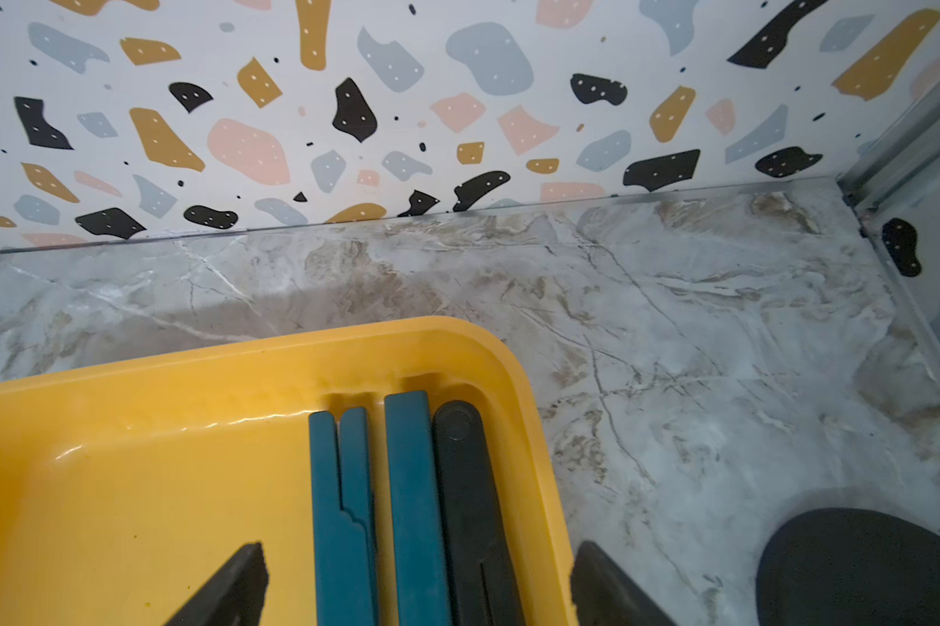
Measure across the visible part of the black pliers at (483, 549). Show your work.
True size ≈ 3.4 cm
Opposite edges: (445, 557), (507, 544)
Size in pixels = √((507 − 445)² + (557 − 544)²) = 63 px
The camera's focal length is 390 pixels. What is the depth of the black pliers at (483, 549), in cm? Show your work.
Distance from the camera = focal length × true size / size in pixels = 390 × 3.4 / 63 = 21.0 cm
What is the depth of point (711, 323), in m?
0.273
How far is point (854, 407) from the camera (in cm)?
24.3
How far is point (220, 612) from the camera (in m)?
0.074
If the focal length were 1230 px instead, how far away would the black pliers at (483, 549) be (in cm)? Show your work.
Distance from the camera = focal length × true size / size in pixels = 1230 × 3.4 / 63 = 66.4 cm
